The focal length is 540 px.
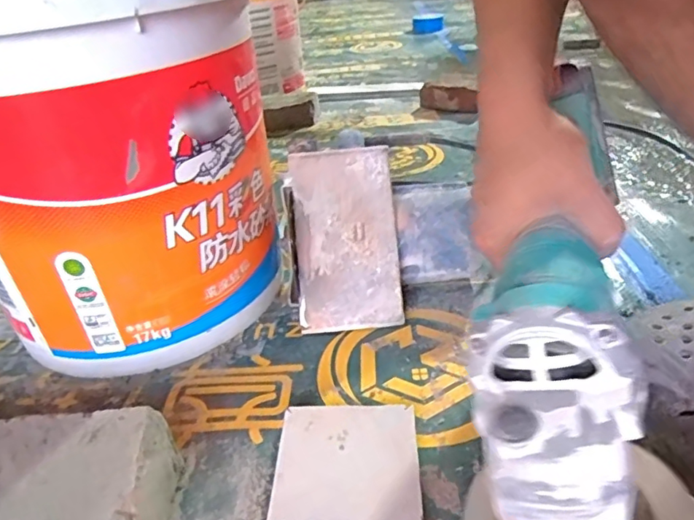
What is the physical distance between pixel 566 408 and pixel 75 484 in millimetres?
290

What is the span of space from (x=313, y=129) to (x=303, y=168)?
56.3 centimetres

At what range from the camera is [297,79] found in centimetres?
122.3

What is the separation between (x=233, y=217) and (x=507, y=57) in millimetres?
261

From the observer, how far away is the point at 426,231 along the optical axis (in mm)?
518

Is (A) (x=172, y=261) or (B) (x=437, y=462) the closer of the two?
(B) (x=437, y=462)

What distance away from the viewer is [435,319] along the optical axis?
1.684ft

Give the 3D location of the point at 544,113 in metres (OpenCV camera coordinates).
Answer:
(0.119, -0.088, 0.320)

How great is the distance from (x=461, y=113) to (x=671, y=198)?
454 millimetres

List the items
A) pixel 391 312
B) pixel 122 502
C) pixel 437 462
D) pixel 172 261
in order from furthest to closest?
pixel 391 312
pixel 172 261
pixel 437 462
pixel 122 502

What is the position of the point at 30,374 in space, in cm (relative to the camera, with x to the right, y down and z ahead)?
(-29.1, 10.5, 49.6)

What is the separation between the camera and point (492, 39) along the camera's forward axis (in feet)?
1.113

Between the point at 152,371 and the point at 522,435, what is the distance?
1.206ft

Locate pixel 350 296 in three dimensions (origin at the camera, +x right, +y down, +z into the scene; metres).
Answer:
(0.003, 0.034, 0.507)

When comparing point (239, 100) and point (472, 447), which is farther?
point (239, 100)

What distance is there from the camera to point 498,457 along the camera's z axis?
0.225 meters

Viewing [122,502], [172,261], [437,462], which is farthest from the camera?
[172,261]

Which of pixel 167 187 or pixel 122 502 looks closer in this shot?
pixel 122 502

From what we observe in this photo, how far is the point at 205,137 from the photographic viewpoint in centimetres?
42.2

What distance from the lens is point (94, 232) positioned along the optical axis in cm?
40.3

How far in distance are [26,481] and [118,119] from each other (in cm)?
24.4

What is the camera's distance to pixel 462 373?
449 millimetres

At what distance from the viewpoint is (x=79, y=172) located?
0.382m
